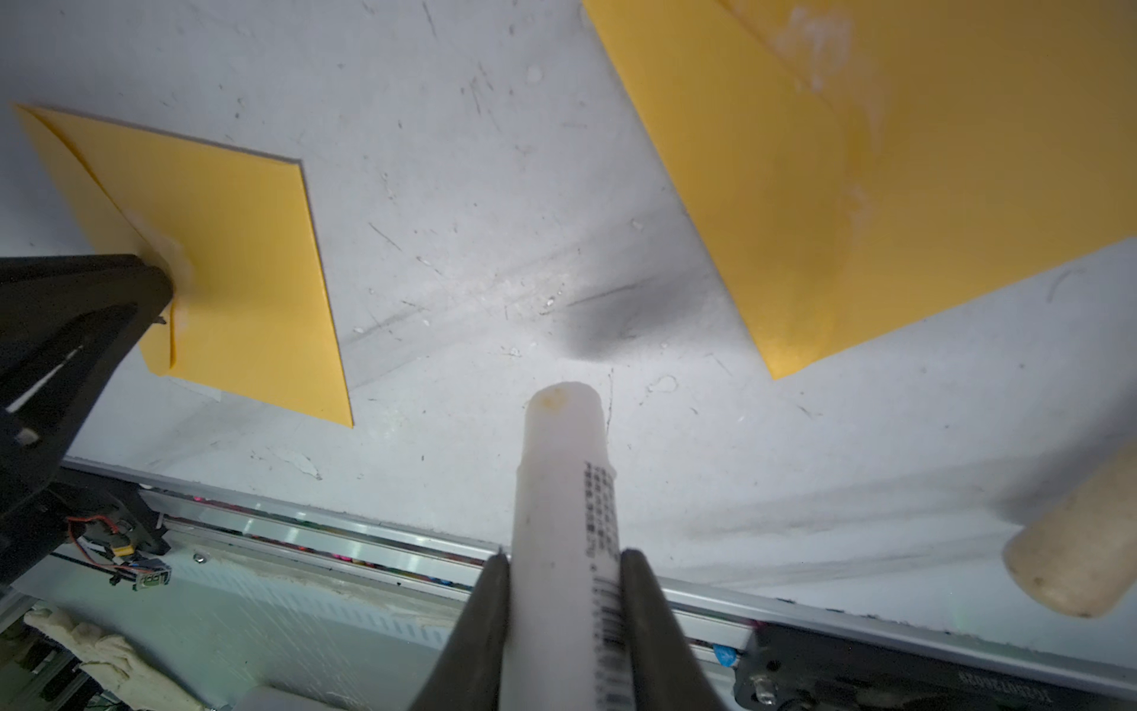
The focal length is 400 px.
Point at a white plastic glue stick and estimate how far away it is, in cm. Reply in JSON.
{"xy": [566, 670], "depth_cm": 6.3}
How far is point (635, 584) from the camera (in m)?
0.074
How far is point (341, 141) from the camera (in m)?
0.121
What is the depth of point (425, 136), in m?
0.115
